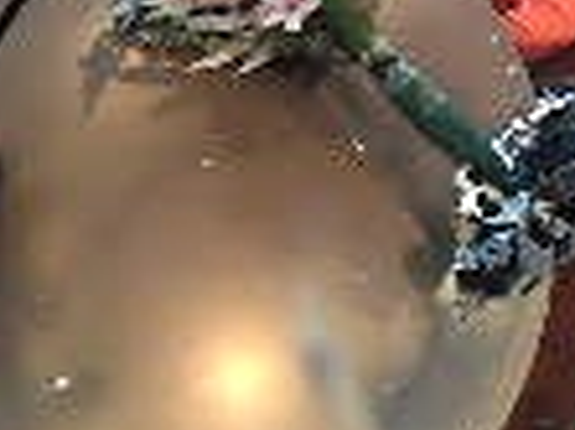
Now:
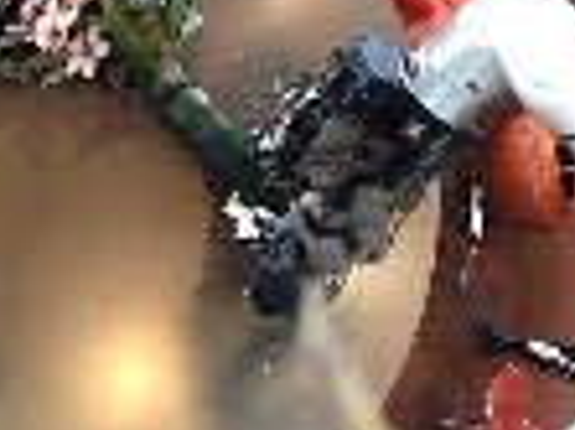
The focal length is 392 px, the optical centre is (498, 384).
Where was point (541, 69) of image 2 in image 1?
moved
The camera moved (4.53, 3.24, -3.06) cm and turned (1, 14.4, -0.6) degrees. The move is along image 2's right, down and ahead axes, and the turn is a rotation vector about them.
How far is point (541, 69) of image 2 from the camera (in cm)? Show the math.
In image 1: it moved, so can't triangulate
Depth: about 20.4 cm
